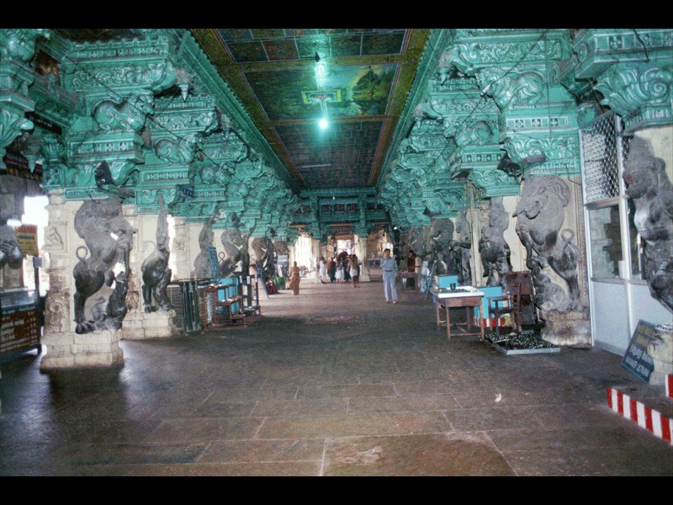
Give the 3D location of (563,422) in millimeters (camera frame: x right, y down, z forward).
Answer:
(1888, 1411, 3914)

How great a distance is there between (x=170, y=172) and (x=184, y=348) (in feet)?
11.6

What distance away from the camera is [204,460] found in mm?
3469

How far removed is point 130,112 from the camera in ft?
21.9

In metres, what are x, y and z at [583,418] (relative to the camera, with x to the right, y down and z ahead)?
(2.09, 1.40, 3.97)

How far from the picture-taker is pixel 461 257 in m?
13.7

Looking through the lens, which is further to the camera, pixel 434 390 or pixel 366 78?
pixel 366 78

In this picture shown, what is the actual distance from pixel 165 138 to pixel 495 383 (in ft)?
23.6

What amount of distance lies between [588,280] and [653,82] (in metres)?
3.19

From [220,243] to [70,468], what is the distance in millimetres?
11422

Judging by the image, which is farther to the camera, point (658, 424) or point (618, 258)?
point (618, 258)

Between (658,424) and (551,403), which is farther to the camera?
(551,403)

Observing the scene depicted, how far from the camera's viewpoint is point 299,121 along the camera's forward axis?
41.2ft

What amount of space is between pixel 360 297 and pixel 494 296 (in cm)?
849

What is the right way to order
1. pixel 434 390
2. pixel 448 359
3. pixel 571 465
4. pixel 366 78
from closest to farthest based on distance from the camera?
pixel 571 465, pixel 434 390, pixel 448 359, pixel 366 78

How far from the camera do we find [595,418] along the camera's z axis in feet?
13.0

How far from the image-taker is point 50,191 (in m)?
7.48

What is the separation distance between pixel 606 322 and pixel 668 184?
2491 mm

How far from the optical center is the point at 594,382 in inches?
197

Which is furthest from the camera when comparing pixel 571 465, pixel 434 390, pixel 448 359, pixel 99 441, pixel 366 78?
pixel 366 78

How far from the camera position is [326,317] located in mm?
11617

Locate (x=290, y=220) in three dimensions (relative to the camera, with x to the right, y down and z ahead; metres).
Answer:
(-2.47, -1.70, 25.38)

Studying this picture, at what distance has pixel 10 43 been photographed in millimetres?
4230
